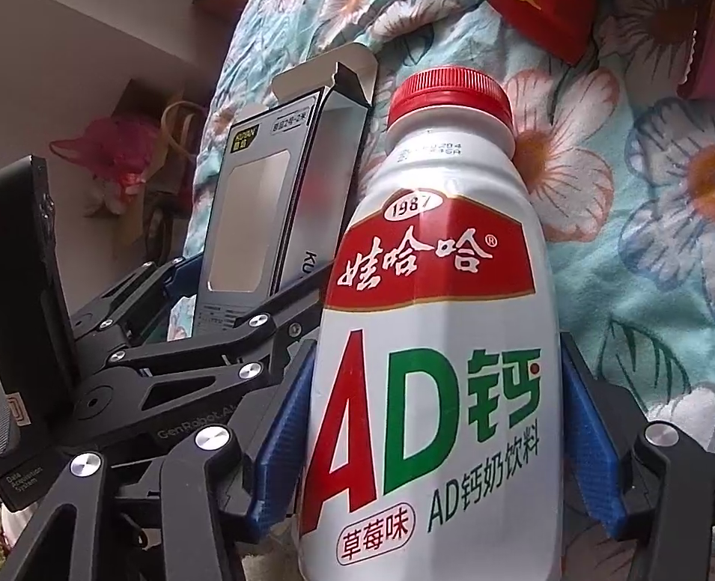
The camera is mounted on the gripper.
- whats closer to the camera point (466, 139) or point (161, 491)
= point (161, 491)
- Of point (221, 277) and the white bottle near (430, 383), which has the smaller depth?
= white bottle near (430, 383)
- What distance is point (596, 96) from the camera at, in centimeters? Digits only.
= 12
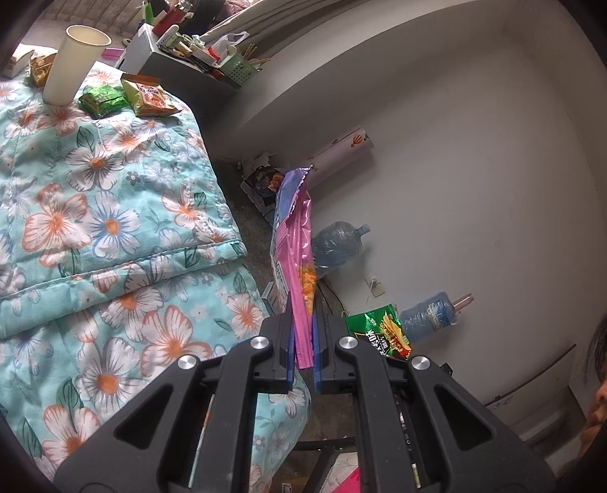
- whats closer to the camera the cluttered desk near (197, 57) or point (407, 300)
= cluttered desk near (197, 57)
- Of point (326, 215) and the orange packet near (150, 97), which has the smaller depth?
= orange packet near (150, 97)
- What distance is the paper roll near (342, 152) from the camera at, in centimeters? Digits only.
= 137
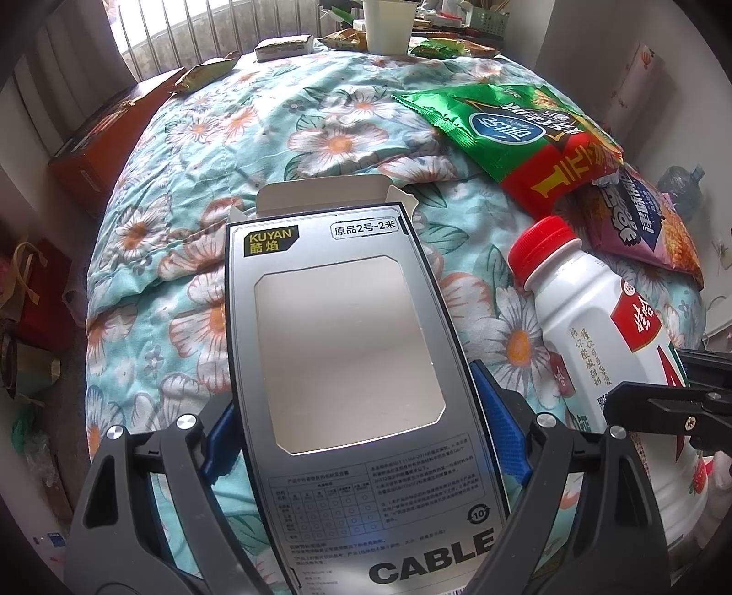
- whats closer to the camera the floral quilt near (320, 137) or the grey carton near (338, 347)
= grey carton
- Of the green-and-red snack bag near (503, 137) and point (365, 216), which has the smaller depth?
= point (365, 216)
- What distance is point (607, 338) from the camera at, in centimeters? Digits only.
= 8
